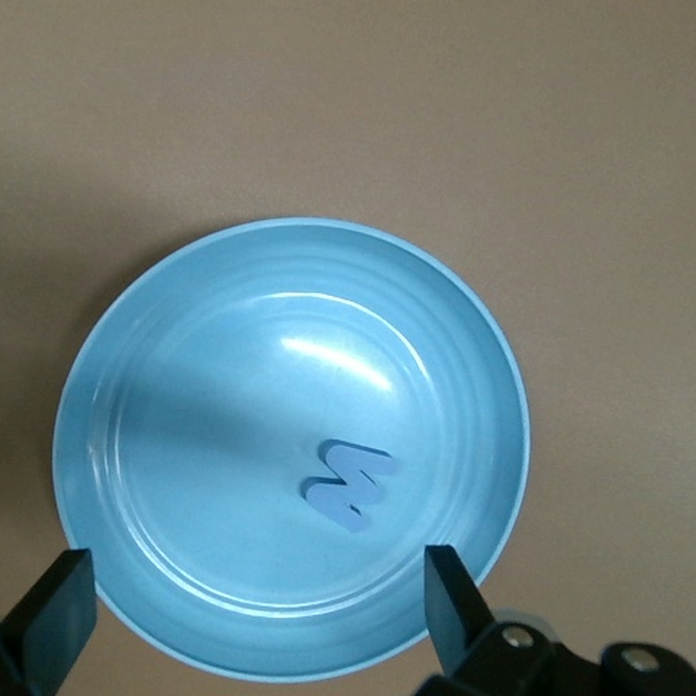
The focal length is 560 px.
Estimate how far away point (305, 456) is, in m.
0.248
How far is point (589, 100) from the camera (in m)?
0.250
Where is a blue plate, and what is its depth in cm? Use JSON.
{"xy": [164, 377], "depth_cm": 23.5}
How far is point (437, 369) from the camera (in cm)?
24.9
